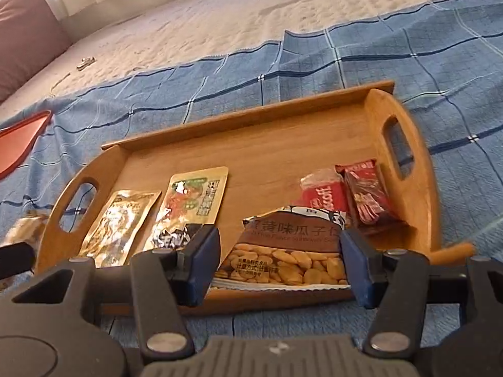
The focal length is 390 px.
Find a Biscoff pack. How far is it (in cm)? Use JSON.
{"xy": [326, 196], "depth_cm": 30.2}
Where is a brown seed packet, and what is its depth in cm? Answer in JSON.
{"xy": [290, 265], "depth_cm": 13.4}
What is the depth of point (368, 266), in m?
0.094
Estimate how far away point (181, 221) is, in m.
0.327
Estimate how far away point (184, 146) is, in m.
0.447
